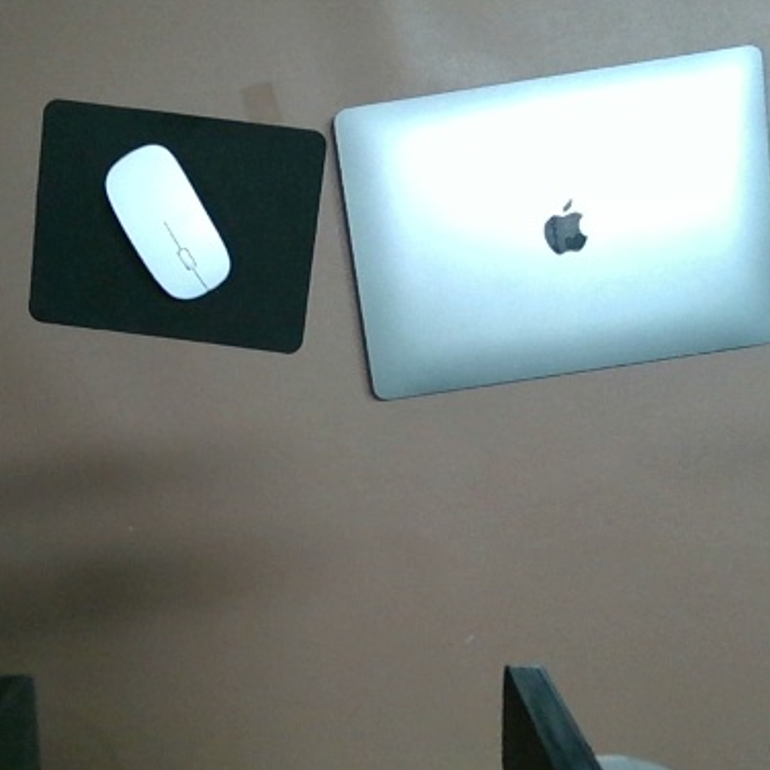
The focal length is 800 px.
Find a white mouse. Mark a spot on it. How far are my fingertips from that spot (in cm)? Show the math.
Where the fingertips would meet: at (274, 687), depth ≈ 16.4 cm
White mouse: at (164, 220), depth ≈ 56.4 cm
Forward = object depth - fingertip depth = 56.4 - 16.4 = 40.0 cm
Right of the fingertips ≈ -10.3 cm
Down from the fingertips ≈ -18.1 cm
Straight-line distance = sqrt(forward^2 + right^2 + down^2) = sqrt(40.0^2 + (-10.3)^2 + (-18.1)^2) = 45.1 cm
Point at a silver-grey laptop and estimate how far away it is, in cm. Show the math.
Pixel: (570, 224)
Edge pixels: (545, 78), (588, 370)
Span in the image = sqrt((588 - 545)^2 + (370 - 78)^2) = 295 px
Physical span ≈ 21.1 cm
Distance = focal length * physical span / span in the image = 800 * 21.1 / 295 = 57.2 cm
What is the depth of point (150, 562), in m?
0.621
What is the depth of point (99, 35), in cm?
56.5
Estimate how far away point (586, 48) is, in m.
0.558
